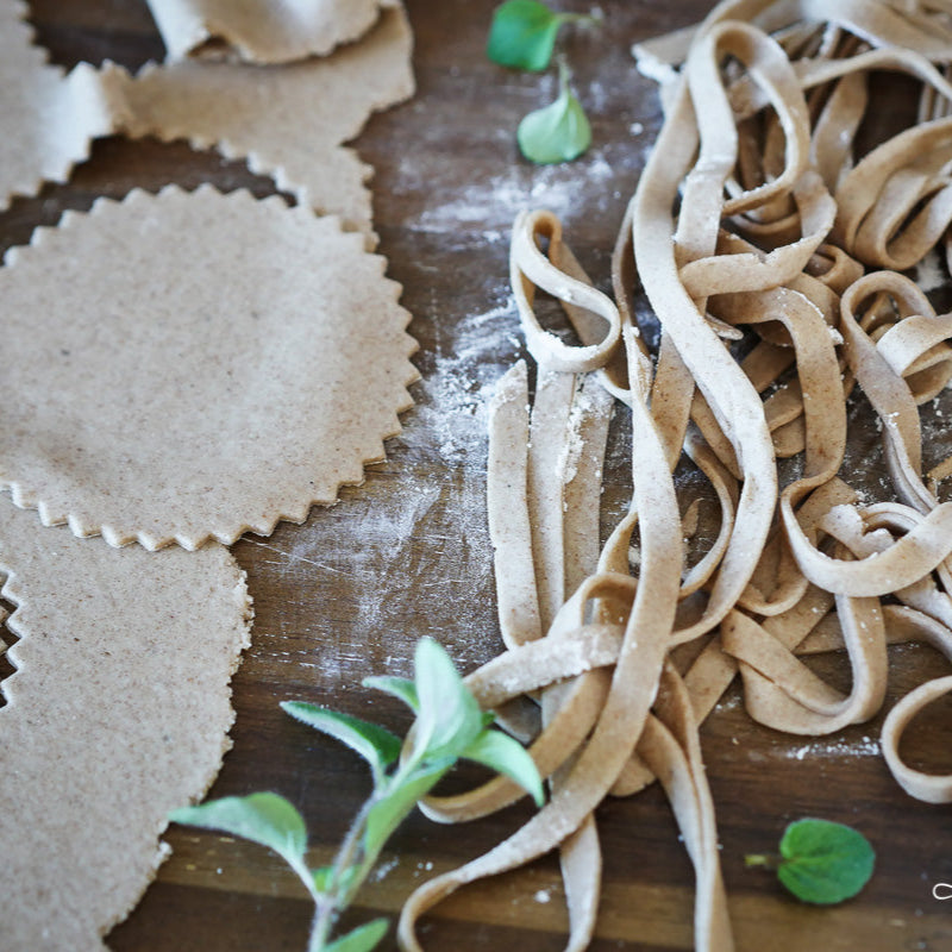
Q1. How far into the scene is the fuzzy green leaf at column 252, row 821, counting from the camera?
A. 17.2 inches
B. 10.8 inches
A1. B

